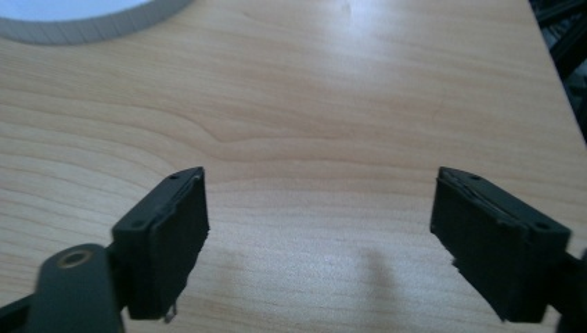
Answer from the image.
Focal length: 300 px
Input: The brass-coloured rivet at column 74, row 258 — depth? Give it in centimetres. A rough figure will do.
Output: Roughly 6 centimetres.
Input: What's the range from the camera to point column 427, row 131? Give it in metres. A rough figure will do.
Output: Roughly 0.16 metres.
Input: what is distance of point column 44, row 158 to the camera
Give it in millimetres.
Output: Roughly 145 millimetres.
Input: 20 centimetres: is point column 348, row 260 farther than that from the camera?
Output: No.
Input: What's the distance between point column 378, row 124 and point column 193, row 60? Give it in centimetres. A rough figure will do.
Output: Roughly 12 centimetres.
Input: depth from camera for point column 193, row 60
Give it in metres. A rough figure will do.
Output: Roughly 0.18 metres.
